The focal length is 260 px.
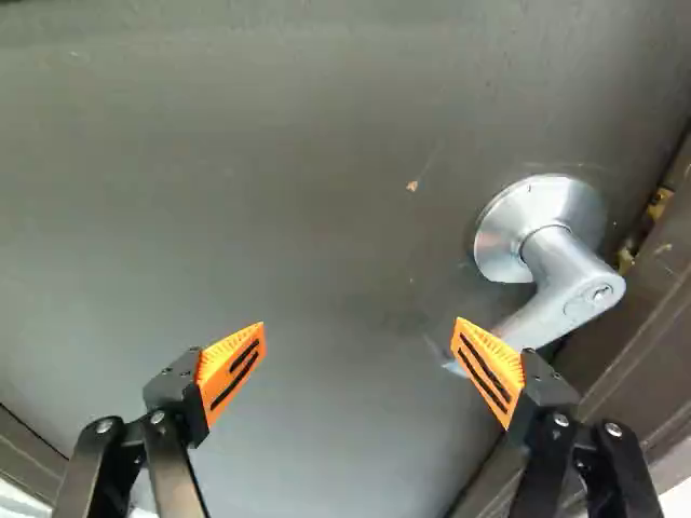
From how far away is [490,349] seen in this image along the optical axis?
14.6 cm

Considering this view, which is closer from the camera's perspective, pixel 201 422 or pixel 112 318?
pixel 201 422

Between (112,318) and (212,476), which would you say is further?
(212,476)

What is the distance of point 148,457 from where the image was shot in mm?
89

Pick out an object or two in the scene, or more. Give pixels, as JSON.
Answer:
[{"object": "silver metal lever handle", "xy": [566, 283]}]

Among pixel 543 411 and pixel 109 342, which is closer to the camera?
pixel 543 411

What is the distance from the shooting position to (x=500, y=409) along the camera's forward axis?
13.0cm

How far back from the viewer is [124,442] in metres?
0.10

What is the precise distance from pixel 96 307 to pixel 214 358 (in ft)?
0.78

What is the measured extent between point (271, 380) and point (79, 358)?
0.26 m

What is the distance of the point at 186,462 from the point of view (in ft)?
0.29

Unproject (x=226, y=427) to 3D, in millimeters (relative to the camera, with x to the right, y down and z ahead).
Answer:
(-182, 223, 362)

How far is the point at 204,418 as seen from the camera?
0.389ft

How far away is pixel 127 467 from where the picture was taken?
10.1 cm

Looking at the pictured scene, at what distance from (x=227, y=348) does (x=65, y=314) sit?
28.7cm

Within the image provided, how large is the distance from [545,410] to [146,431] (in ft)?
0.54

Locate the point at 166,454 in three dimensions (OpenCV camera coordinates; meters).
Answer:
(-0.067, 0.066, 0.090)

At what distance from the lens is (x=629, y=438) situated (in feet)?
0.31
